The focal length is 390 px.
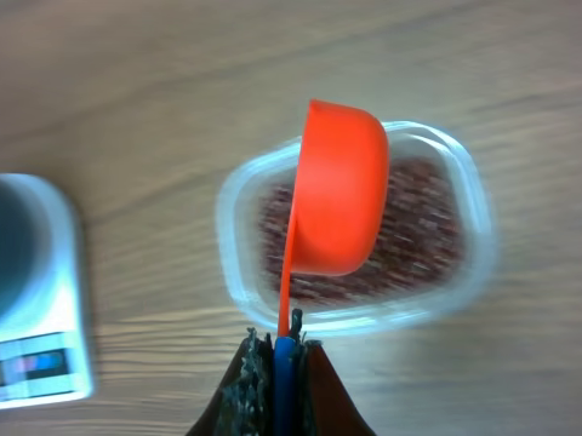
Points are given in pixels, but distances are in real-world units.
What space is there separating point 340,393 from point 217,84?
33.6 cm

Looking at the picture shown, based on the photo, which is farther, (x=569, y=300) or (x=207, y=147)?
(x=207, y=147)

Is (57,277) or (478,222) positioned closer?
(478,222)

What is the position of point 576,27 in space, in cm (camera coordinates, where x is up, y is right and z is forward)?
(13.6, 20.4, 27.5)

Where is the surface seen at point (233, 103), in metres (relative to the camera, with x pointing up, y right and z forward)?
(0.102, -0.051, 0.350)

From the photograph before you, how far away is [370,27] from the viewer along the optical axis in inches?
12.61

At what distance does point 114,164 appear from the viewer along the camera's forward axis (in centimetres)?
38.1

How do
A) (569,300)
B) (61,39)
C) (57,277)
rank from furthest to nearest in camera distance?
(61,39), (57,277), (569,300)

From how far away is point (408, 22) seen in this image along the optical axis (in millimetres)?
311

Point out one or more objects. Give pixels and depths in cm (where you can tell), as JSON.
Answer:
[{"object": "orange scoop", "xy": [341, 188], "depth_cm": 12.9}, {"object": "clear tub", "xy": [477, 247]}]

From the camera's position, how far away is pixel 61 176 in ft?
1.308

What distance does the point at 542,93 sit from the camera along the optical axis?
0.278 meters

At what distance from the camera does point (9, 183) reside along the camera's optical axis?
353 mm

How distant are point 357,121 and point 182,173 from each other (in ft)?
0.821

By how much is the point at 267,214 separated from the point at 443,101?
15.9cm

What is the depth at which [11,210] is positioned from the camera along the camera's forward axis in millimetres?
317

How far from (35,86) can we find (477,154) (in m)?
0.445

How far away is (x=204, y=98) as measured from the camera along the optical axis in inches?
14.13
